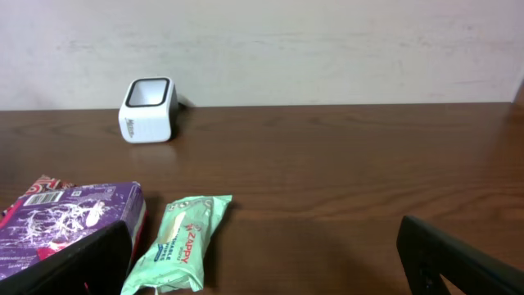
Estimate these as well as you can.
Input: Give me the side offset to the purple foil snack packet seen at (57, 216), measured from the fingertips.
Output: 19.2 centimetres to the left
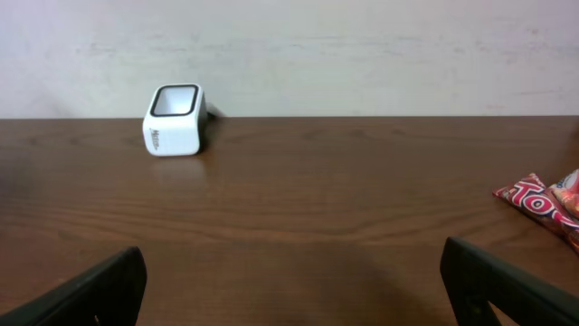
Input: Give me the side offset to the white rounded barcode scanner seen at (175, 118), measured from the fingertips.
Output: 17.2 centimetres to the left
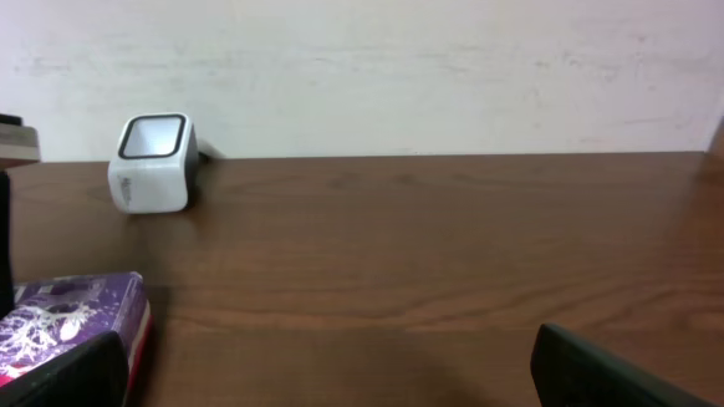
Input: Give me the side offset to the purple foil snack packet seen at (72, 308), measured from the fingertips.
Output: 16.5 centimetres to the left
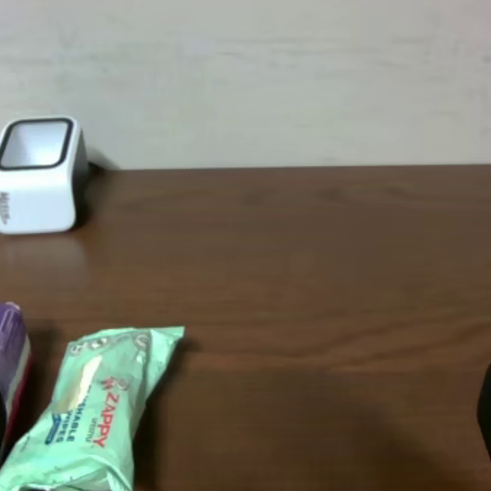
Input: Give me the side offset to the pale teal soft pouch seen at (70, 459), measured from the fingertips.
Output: 7.8 centimetres to the left
